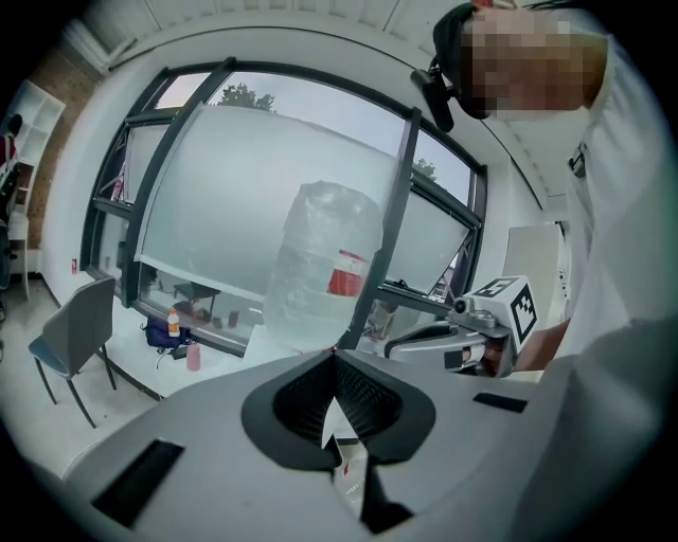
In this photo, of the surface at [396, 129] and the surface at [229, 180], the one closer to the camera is the surface at [229, 180].
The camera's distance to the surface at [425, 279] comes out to 51.1 inches.
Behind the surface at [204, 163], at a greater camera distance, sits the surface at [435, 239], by 17.1 inches.
